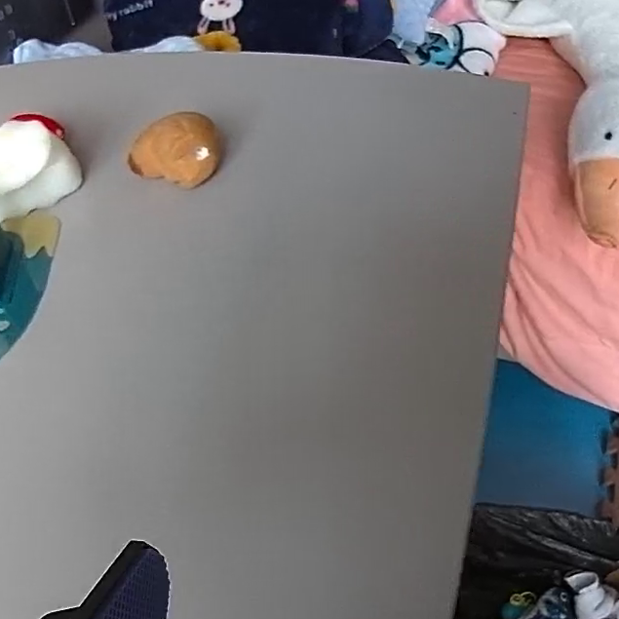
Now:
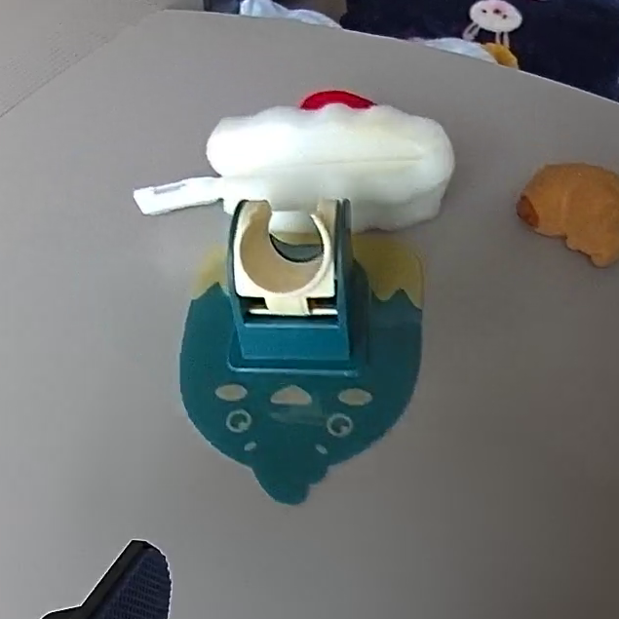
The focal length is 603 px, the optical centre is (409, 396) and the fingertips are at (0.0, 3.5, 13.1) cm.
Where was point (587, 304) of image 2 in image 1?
[173, 220]
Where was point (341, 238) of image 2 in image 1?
out of view
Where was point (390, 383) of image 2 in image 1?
[22, 311]
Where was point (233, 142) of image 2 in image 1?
out of view
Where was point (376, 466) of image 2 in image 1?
[8, 367]
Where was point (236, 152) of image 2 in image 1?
out of view
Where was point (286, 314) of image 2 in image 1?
out of view
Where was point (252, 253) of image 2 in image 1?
out of view
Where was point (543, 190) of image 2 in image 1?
[141, 143]
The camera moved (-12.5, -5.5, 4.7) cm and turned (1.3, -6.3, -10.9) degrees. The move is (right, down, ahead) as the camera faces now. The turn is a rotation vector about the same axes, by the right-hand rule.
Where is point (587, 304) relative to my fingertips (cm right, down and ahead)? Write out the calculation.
Match in image 1: (173, 220)
Lens distortion: too large to triangulate
Depth ≈ 20.9 cm
Right of the camera ≈ 6.4 cm
Down from the camera ≈ -3.3 cm
Offset = (right, down, depth) - fingertips = (6.4, -3.3, 20.9) - (0.0, 3.5, 13.1) = (6.4, -6.8, 7.8) cm
If I closed now, would that point be between the fingertips? no
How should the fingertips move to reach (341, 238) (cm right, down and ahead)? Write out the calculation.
Match in image 1: out of view, so can't triangulate
Depth ≈ 15.8 cm
Right of the camera ≈ -1.8 cm
Down from the camera ≈ -4.3 cm
Offset = (right, down, depth) - fingertips = (-1.8, -4.3, 15.8) - (0.0, 3.5, 13.1) = (-1.8, -7.8, 2.7) cm
If I closed now, would that point be between the fingertips? no
